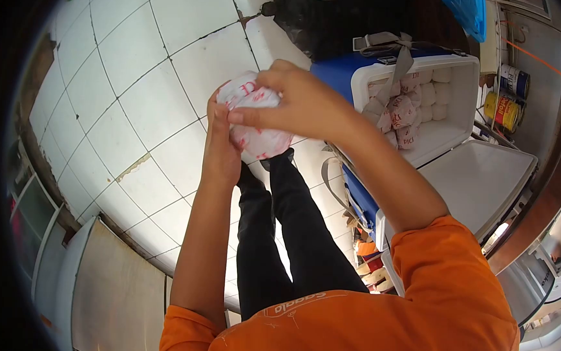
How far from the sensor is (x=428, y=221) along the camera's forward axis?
193mm

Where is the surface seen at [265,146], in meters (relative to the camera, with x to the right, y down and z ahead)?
(-0.017, -0.033, 0.228)

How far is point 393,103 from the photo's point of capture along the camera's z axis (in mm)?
428

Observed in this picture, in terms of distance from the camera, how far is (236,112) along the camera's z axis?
0.18m

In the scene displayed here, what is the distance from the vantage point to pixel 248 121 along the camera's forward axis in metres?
0.18

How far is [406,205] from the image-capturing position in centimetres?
19.8

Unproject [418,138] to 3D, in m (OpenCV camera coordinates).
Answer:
(0.439, -0.125, 0.518)

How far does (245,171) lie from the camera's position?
3.068 ft

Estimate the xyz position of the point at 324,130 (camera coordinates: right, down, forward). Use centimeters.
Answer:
(4.1, -4.4, 18.5)

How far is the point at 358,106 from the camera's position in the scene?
35.7 cm

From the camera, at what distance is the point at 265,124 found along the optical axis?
188 millimetres

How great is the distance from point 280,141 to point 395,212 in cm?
16.9

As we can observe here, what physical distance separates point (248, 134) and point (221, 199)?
0.09m

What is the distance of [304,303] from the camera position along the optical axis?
215 millimetres
